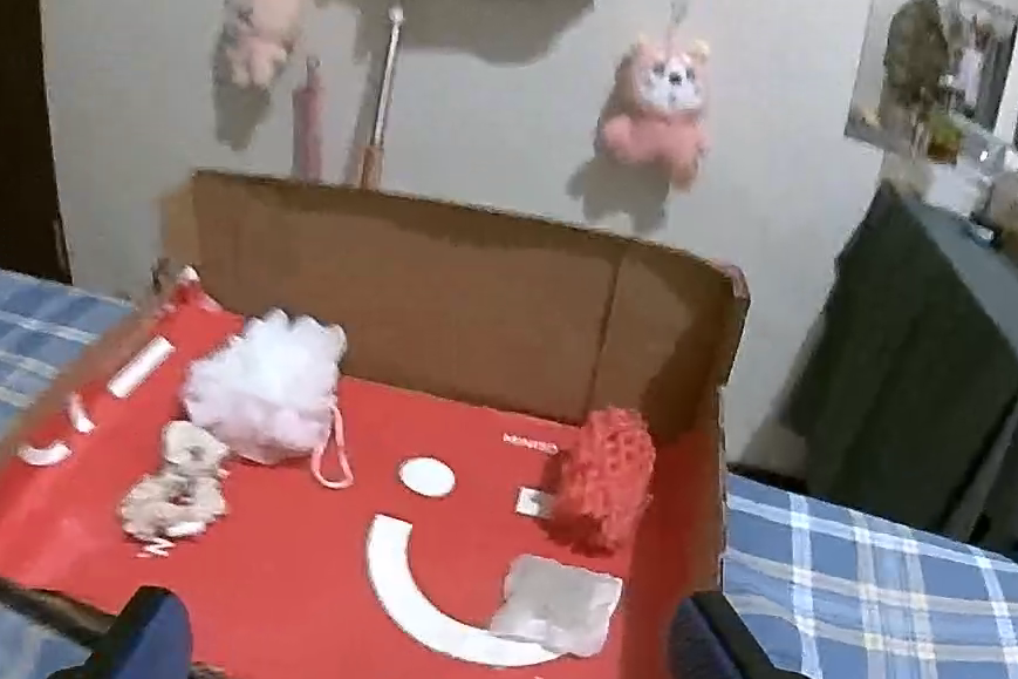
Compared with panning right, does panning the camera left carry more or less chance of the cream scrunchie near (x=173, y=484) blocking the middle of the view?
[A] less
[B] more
[B]
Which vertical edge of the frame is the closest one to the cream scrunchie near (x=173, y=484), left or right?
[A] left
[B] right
[A]
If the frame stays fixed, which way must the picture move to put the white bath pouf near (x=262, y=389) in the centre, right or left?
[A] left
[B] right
[B]
